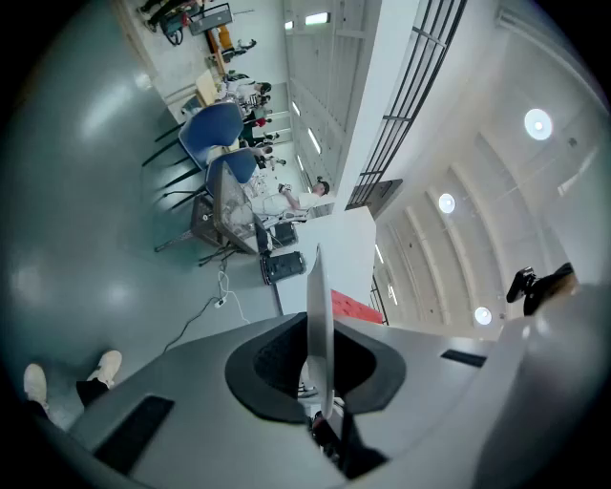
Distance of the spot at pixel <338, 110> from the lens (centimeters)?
roughly 256.8 centimeters
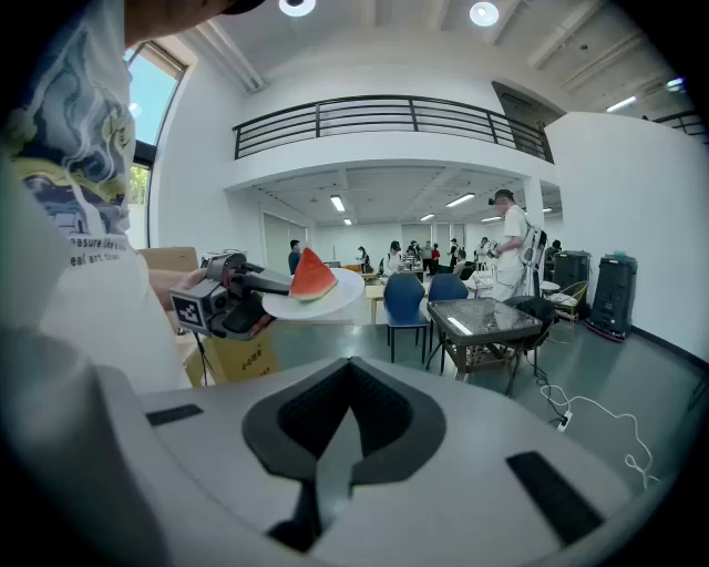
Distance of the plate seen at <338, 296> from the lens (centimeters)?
roughly 23.0 centimeters
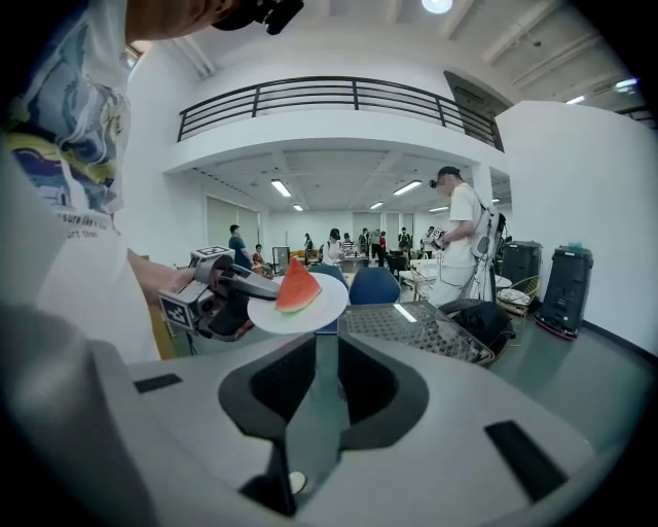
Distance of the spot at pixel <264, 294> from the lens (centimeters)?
roughly 22.7 centimeters
